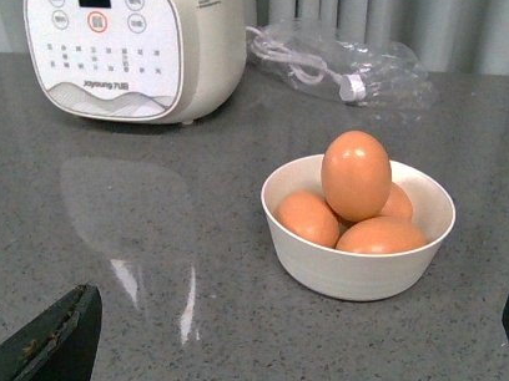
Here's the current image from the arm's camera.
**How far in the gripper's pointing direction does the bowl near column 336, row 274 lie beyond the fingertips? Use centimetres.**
14 centimetres.

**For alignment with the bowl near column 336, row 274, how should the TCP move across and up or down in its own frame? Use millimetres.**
Go 38 millimetres right and 111 millimetres down.

